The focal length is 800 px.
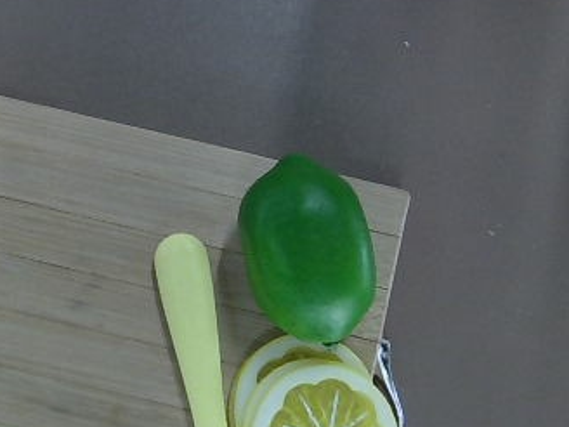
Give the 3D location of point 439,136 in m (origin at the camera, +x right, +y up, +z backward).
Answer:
(0.068, 0.034, -0.368)

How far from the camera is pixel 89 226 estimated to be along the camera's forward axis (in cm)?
32.7

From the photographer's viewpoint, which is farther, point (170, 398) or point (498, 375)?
point (498, 375)

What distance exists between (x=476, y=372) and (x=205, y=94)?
16.8cm

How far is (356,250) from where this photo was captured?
296 mm

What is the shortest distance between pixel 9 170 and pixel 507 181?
21.6cm

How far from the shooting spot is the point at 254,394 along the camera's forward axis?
0.315 m

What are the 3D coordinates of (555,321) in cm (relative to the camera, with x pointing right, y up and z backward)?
(11.7, -4.7, -36.3)

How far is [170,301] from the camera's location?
0.321 m

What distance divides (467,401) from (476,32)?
16.4cm

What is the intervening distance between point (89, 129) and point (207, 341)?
4.00 inches

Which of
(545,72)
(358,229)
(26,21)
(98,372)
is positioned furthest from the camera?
(545,72)

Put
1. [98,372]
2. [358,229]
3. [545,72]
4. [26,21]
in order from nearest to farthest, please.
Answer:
[358,229] → [98,372] → [26,21] → [545,72]

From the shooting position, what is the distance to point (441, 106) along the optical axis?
370 millimetres

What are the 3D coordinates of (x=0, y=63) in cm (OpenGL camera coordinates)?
(-12.5, 6.7, -34.5)

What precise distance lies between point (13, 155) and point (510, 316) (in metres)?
0.224

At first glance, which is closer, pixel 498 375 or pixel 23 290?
pixel 23 290

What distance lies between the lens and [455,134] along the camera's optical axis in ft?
1.210

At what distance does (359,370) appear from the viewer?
325 millimetres

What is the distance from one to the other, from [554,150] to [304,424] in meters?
0.168

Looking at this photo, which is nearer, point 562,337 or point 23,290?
point 23,290

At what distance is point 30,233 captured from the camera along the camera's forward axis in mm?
323

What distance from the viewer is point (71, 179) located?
329mm
